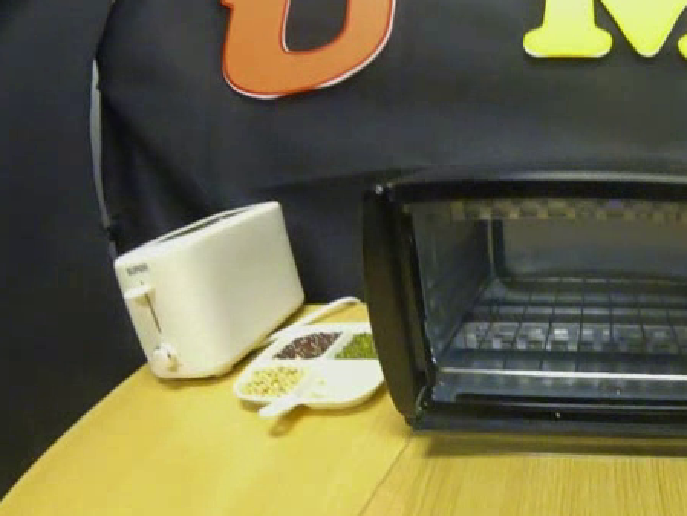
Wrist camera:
At what distance from the camera does the spot at [210, 501] appear?
[1] 64.4 centimetres [2] 6.7 centimetres [3] 30.3 centimetres [4] 14.3 centimetres
3
Range to the spot at [661, 55]?
[1] 23.4 centimetres [2] 46.4 centimetres
2
From where this photo was taken, how far away is the spot at [592, 280]?
[1] 88.0 centimetres [2] 41.7 centimetres [3] 127.7 centimetres [4] 60.6 centimetres
2
